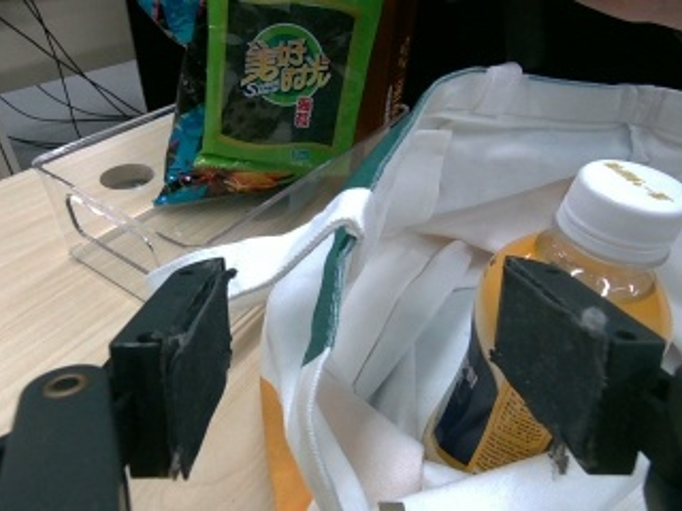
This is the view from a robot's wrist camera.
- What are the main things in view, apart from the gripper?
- Fabric bag, drink bottle, snack packets, clear tray, table, cables
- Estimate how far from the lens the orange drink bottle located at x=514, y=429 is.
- 172mm
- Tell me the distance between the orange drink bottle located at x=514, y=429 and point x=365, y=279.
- 155mm
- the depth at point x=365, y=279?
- 311mm
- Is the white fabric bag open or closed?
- The bag is open at the top.
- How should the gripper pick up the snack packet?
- Pinch it gently so the contents aren't crushed.
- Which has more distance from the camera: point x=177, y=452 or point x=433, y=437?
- point x=433, y=437
